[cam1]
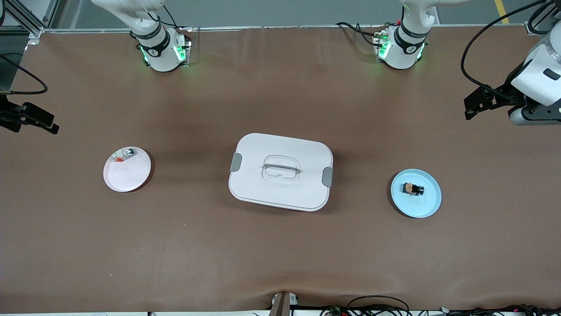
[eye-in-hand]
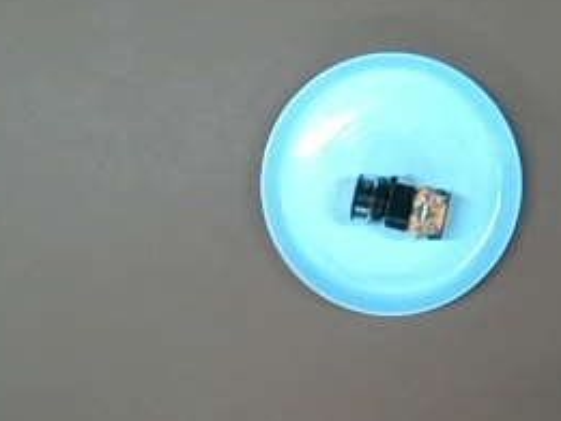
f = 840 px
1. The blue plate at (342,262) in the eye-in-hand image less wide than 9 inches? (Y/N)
Y
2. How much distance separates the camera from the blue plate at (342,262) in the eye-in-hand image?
24.2 inches
